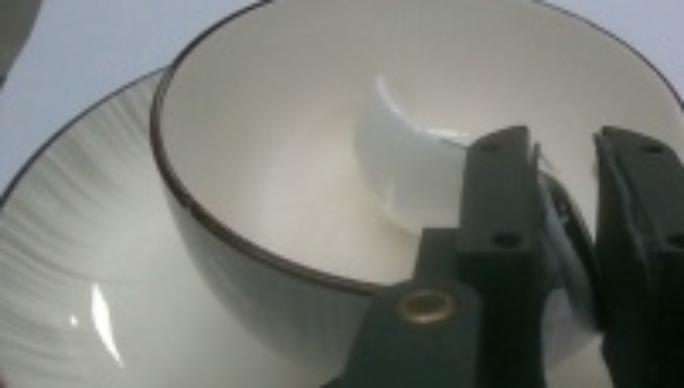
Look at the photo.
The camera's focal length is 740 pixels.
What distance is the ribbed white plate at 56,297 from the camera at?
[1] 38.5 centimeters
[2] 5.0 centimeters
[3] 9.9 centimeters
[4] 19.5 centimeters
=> 4
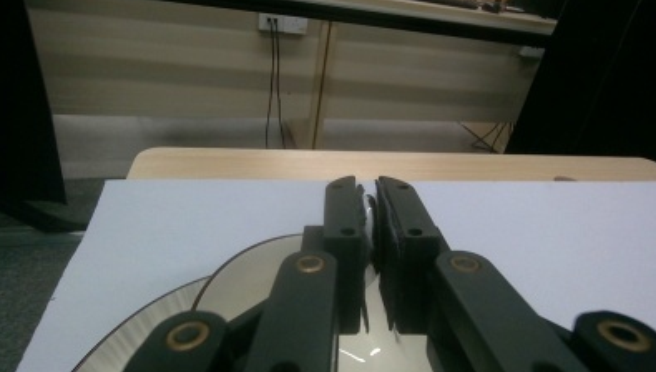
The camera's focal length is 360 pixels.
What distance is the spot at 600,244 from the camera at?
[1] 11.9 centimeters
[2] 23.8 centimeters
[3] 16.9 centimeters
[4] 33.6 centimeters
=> 4
